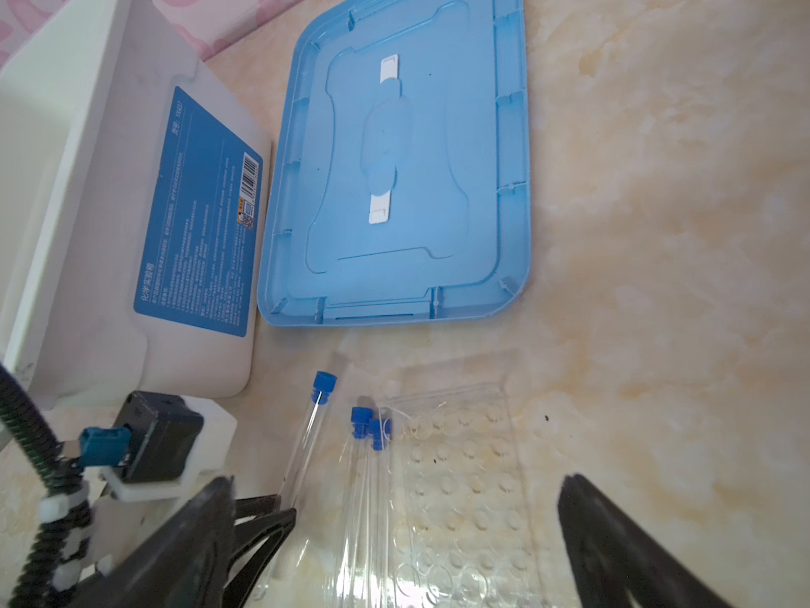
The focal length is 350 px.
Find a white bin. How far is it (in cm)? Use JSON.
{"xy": [37, 273], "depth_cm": 18.3}
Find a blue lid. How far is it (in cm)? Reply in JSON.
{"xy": [399, 219], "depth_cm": 29.4}
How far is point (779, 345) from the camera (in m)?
0.177
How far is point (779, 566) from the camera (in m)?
0.159
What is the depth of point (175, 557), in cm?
7.0
